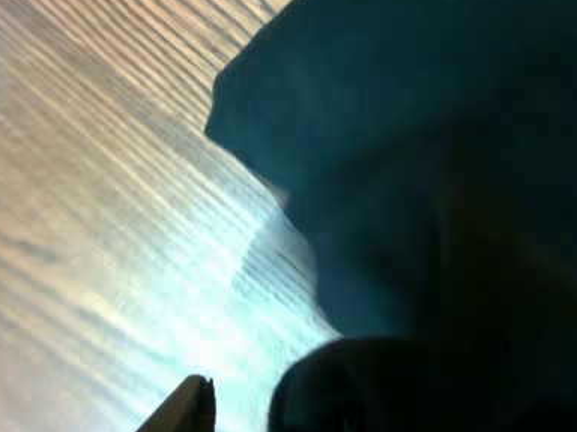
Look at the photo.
Q1. how much to nudge the hand left or right for the dark fabric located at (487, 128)
a) right 6.6 centimeters
b) left 6.6 centimeters
A1. a

Q2. What forward advance puts the fingertips level with the dark fabric?
a) 11.2 centimeters
b) 17.0 centimeters
c) 26.0 centimeters
d) 7.3 centimeters
A2. d

Q3. Measure how far the dark fabric sits above or below the gripper's centerline in the wrist view.
a) down 3.7 centimeters
b) up 3.7 centimeters
A3. b

